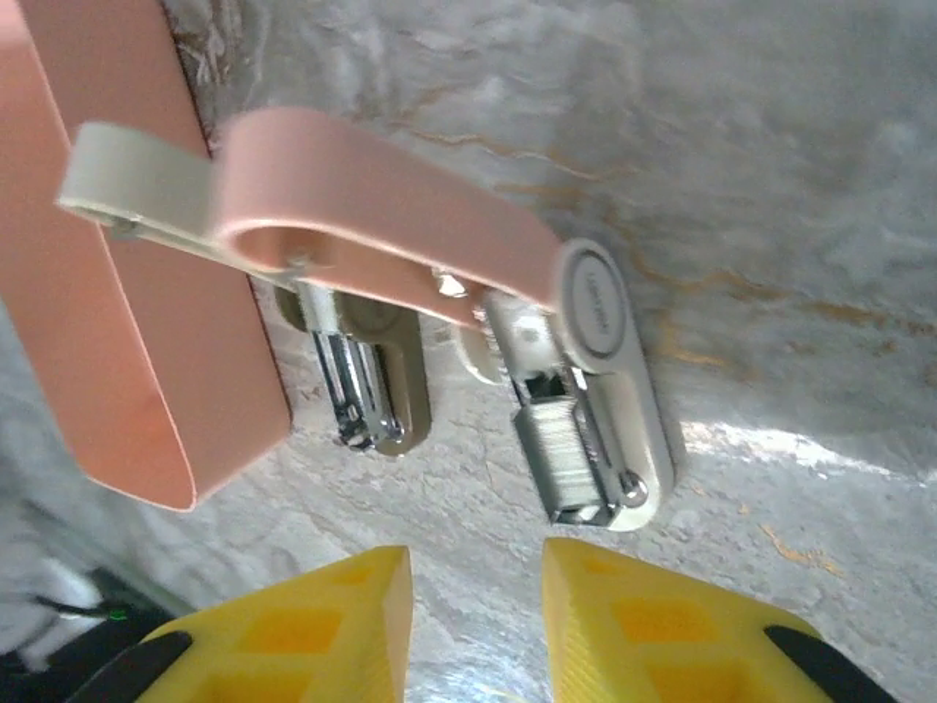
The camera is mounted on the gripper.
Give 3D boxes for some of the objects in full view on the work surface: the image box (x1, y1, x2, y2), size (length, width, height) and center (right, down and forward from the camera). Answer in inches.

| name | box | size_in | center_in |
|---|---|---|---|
| pink stapler | [204, 108, 673, 530] | [3.6, 1.1, 2.8] | [0.1, 0.2, 4.0] |

